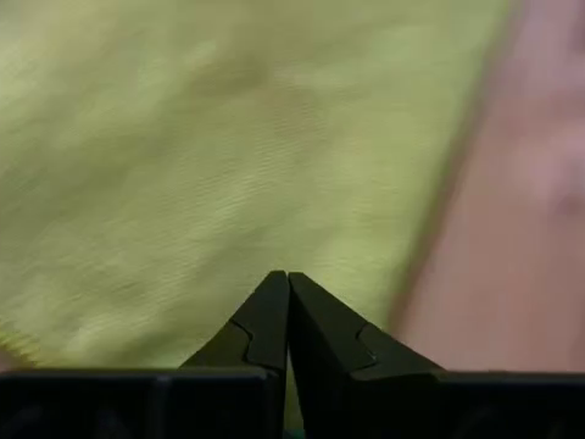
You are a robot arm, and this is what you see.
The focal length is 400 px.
For this image, is the point at (x=474, y=337) less than 0.3 m away from the camera?
Answer: Yes
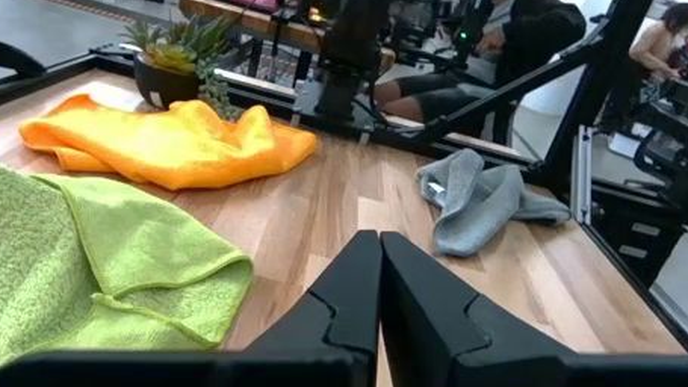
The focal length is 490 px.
For this image, is the point at (x=106, y=3) less than 8 m away from the camera?
Answer: Yes
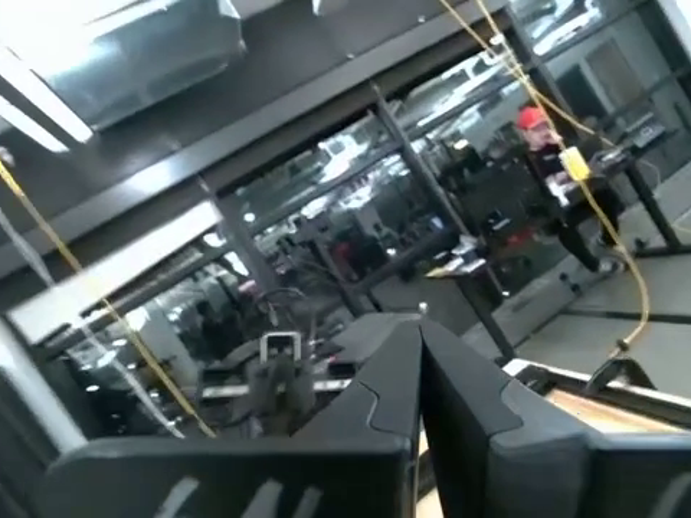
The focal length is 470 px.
For this image, is the point at (x=494, y=476) less than 0.08 m away from the camera?
Answer: Yes
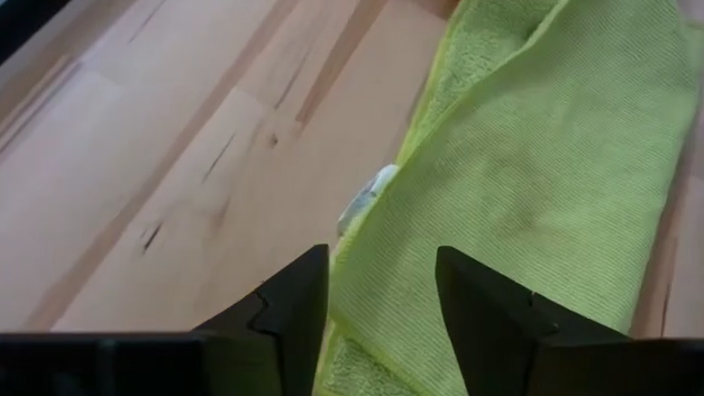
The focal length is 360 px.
For this image, is the point at (x=414, y=107) less than 0.49 m away from the camera?
Answer: Yes
